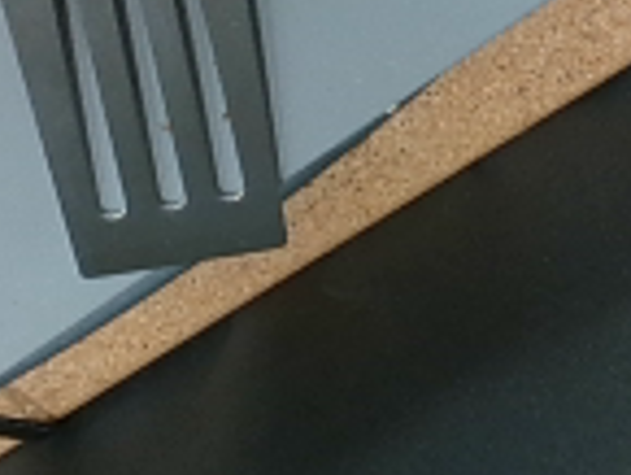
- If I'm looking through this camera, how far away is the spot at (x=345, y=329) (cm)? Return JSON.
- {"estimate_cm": 50.7}
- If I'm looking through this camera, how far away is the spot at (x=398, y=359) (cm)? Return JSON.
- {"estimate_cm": 47.5}
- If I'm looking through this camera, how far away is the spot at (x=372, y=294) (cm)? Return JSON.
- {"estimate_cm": 51.3}
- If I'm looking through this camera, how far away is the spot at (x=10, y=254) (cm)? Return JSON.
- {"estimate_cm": 27.2}
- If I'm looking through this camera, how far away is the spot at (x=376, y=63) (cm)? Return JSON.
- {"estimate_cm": 25.6}
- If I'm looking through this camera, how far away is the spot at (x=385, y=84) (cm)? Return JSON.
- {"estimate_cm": 25.9}
